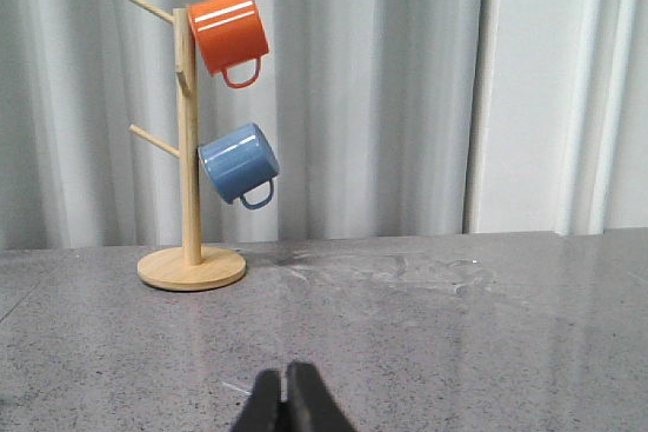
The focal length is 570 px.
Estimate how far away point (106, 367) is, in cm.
46.0
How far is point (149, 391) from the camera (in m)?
0.425
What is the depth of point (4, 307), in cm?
58.9
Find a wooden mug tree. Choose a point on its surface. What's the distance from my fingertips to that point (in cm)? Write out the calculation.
Where the fingertips would meet: at (292, 411), depth ≈ 11.7 cm
Wooden mug tree: at (196, 266), depth ≈ 65.2 cm
Forward = object depth - fingertip depth = 65.2 - 11.7 = 53.5 cm
Right of the fingertips ≈ -10.5 cm
Down from the fingertips ≈ -1.9 cm
Total distance = √(forward² + right² + down²) = √(53.5² + (-10.5)² + (-1.9)²) = 54.6 cm
